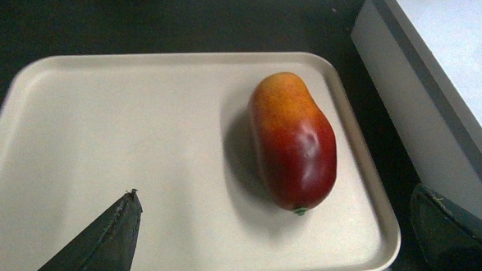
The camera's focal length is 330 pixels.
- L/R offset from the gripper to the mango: Right: 2.4 cm
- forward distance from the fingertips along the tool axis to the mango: 11.2 cm
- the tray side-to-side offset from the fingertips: Left: 13.2 cm
